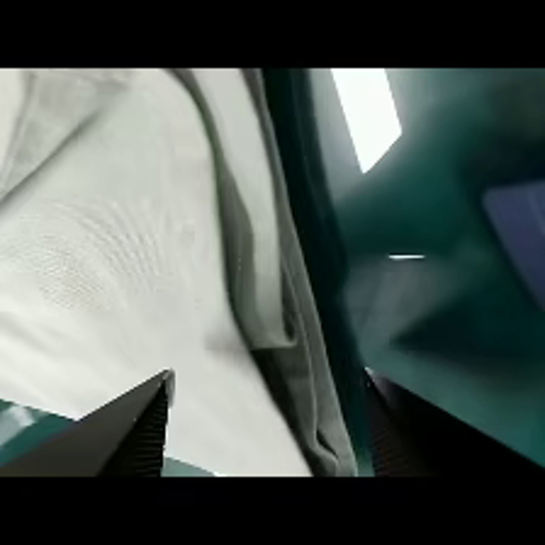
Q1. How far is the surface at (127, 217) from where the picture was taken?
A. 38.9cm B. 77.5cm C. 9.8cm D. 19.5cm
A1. D

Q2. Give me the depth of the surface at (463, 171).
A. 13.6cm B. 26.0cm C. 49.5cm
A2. A

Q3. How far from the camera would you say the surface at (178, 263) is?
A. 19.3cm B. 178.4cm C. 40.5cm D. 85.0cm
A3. A

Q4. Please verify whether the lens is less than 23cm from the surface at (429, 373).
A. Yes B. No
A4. A

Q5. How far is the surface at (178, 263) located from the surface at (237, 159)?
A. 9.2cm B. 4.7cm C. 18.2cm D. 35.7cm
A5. B

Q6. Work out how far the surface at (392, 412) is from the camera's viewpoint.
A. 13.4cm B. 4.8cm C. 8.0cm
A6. A

